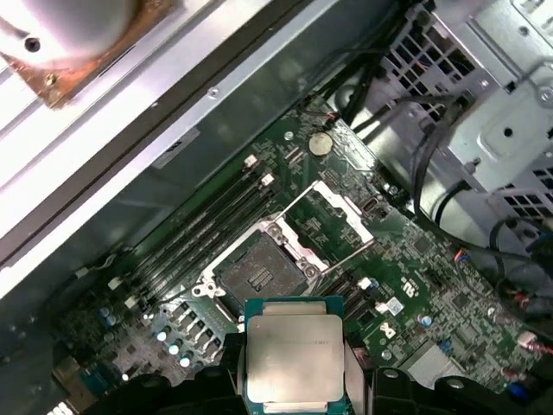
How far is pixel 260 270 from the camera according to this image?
28.7 cm

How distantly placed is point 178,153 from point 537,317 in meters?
0.322

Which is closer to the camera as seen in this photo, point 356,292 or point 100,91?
point 356,292

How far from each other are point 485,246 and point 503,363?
101 mm

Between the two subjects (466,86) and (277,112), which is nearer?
(466,86)

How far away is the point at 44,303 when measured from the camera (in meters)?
0.230

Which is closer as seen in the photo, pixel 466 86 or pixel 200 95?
pixel 200 95

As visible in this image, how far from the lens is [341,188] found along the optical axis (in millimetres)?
294

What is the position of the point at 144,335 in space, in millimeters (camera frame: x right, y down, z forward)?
(-110, 105, 288)

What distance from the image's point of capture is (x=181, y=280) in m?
0.289

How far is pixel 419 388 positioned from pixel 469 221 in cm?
24.5

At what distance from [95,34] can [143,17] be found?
45mm

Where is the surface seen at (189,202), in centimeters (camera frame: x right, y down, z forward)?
(-7.2, -0.7, 29.1)

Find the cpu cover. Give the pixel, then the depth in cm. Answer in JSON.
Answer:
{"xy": [332, 216], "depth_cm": 29.3}

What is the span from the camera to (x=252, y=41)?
0.143m

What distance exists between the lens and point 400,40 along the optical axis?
26.2 centimetres

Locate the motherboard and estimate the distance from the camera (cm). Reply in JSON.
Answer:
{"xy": [414, 285], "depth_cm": 29.3}

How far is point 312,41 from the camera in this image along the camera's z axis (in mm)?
200

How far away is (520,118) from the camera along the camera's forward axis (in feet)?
0.706
